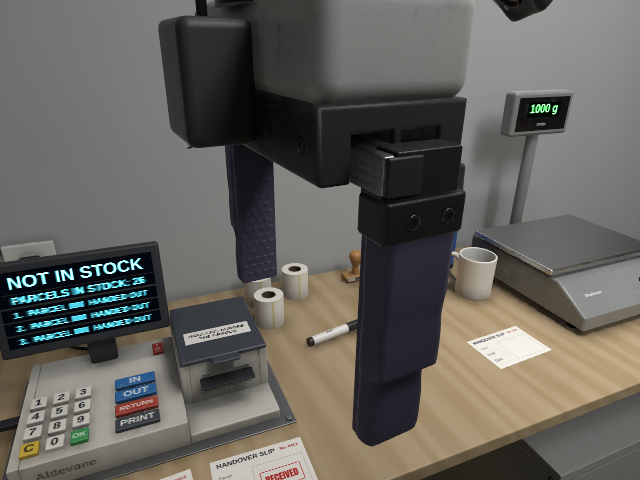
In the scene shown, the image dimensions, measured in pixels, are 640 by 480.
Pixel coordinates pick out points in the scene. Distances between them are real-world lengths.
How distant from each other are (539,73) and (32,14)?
110.8 cm

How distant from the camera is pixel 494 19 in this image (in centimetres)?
104.0

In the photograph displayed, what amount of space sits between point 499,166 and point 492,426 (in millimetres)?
762

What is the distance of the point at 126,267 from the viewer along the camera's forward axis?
0.677m

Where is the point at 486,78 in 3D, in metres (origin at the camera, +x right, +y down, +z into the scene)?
(0.404, -0.392, 1.092)

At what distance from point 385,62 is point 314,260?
3.262 ft

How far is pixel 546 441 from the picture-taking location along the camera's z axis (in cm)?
83.7

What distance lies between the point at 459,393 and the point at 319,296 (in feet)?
1.233

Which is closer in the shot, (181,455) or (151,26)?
(181,455)

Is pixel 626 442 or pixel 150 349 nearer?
pixel 150 349

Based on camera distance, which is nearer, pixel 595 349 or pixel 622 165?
pixel 595 349

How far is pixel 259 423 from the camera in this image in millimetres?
660

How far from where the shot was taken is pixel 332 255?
1.111m

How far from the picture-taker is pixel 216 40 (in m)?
0.125

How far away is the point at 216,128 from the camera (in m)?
0.133

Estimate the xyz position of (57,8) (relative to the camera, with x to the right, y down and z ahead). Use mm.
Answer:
(-422, -372, 723)

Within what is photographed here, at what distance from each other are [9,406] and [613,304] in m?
1.085

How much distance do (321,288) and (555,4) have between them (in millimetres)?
889

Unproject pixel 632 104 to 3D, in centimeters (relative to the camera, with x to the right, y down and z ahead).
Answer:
(92.1, -39.9, 132.5)

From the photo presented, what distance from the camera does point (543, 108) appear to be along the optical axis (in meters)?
1.042

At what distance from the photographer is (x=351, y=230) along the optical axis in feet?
3.626

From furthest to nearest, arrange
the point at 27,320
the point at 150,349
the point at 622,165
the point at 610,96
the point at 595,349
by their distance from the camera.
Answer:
the point at 622,165, the point at 610,96, the point at 595,349, the point at 150,349, the point at 27,320

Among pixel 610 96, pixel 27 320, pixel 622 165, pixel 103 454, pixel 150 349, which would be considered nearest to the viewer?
pixel 103 454
